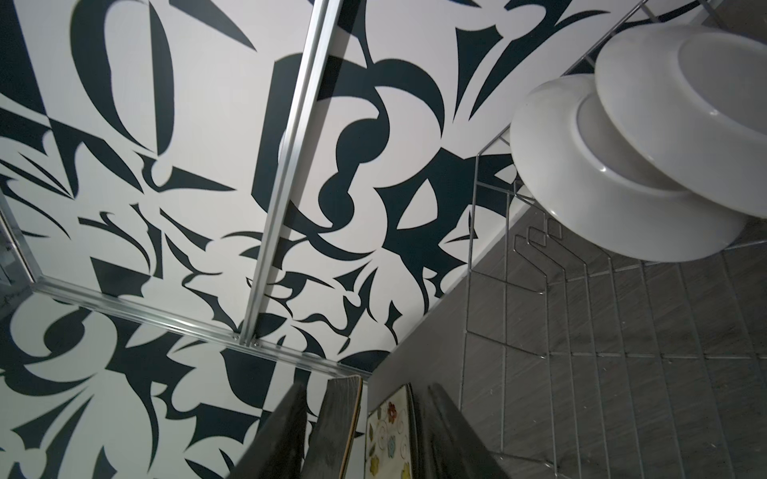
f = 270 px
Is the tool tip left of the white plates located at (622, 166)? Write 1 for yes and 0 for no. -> 1
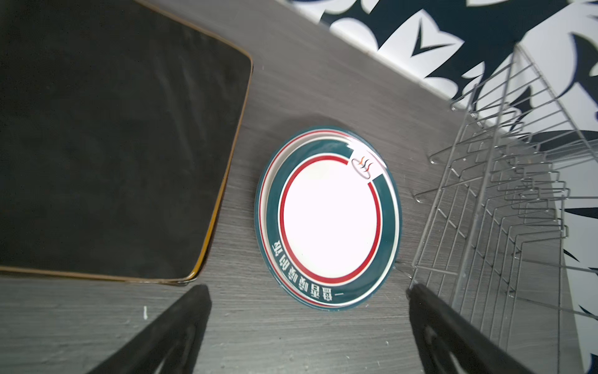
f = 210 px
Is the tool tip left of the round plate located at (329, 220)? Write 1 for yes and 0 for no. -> 1
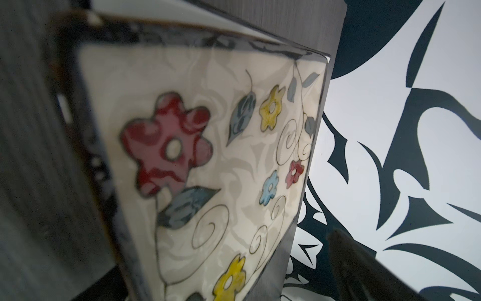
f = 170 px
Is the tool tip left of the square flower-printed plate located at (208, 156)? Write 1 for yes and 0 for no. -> 0
